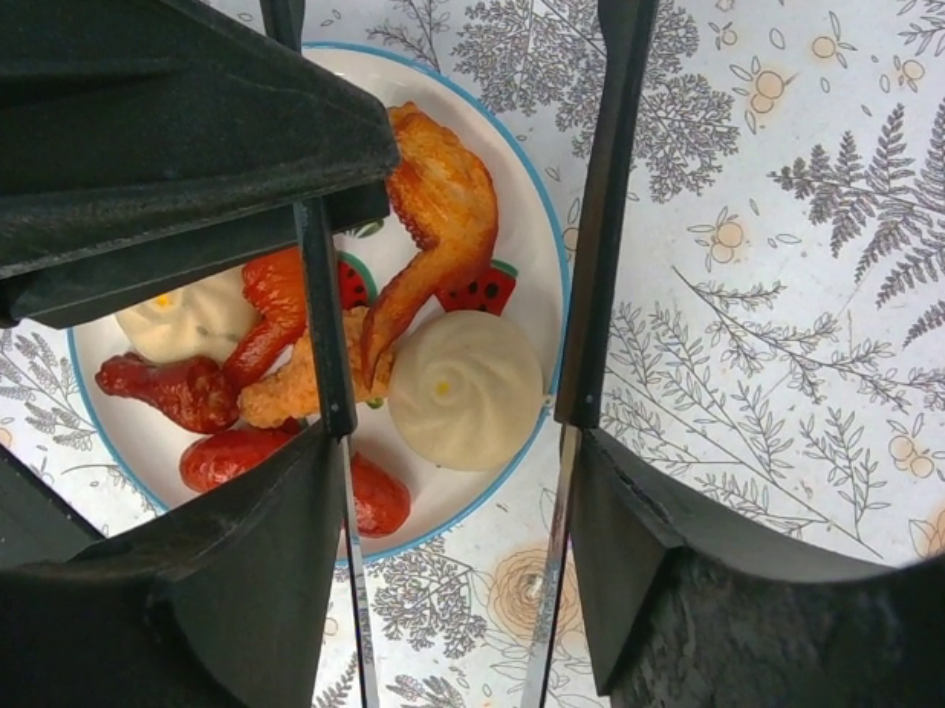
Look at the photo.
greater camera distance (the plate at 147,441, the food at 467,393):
the plate
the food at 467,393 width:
5 cm
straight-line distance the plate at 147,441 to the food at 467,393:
14 cm
